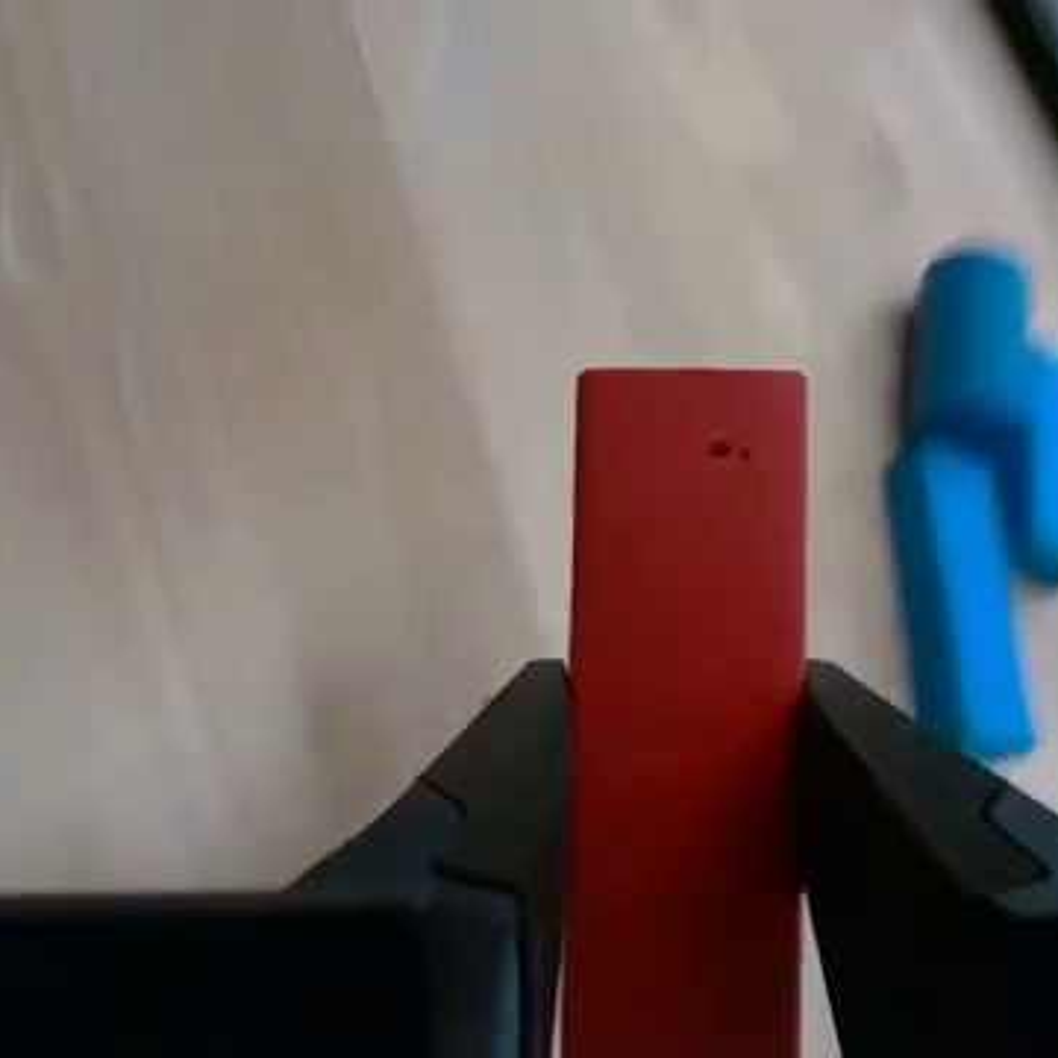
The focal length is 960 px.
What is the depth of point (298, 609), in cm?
15.8
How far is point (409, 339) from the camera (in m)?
0.190
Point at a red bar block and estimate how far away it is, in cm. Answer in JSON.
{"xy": [692, 436], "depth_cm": 10.0}
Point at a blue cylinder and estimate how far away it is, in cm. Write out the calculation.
Location: (974, 365)
Edge pixels: (915, 358), (1030, 358)
Size in the image = 1030 - 915 = 115 px
Physical size ~ 2.9 cm
Distance from the camera = focal length * physical size / size in the image = 960 * 2.9 / 115 = 24.2 cm
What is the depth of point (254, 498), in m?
0.161
